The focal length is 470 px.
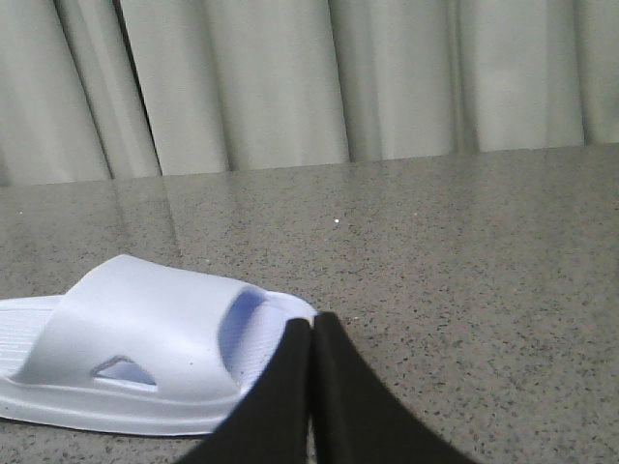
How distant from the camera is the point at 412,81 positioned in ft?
1.881

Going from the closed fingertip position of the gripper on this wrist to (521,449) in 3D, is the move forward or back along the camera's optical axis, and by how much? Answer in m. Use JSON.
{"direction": "forward", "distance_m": 0.076}

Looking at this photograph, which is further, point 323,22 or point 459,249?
point 323,22

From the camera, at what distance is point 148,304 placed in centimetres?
23.4

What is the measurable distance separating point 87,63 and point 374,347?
561 millimetres

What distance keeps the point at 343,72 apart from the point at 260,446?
572 mm

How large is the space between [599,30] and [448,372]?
0.485 meters

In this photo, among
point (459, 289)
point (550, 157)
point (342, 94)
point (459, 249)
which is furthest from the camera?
point (342, 94)

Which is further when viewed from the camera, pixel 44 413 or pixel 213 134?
pixel 213 134

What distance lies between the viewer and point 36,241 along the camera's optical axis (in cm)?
47.1

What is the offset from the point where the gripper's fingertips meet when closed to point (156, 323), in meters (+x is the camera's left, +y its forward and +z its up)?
(0.075, 0.108, -0.016)

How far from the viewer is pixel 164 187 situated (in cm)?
60.5

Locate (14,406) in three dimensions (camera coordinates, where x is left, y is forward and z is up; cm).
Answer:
(14.5, 23.1, -8.9)

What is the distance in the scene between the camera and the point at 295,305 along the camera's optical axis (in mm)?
263

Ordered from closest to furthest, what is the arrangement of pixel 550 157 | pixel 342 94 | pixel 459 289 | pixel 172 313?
pixel 172 313 → pixel 459 289 → pixel 550 157 → pixel 342 94

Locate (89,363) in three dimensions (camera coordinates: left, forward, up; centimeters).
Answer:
(10.1, 21.7, -6.5)

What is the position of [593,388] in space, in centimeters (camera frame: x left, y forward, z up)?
(-12.9, 22.0, -7.7)

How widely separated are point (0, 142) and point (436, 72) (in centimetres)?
60.7

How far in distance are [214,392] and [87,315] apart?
0.070 meters

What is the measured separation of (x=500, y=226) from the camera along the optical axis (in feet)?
1.284

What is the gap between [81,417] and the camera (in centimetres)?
22.4

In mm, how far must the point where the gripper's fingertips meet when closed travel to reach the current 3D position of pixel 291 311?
149

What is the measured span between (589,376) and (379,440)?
20.7 cm

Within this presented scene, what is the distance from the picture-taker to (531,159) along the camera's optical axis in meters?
0.549

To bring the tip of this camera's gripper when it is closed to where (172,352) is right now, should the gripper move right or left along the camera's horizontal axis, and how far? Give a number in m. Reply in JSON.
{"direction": "left", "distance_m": 0.064}

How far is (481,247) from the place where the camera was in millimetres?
360
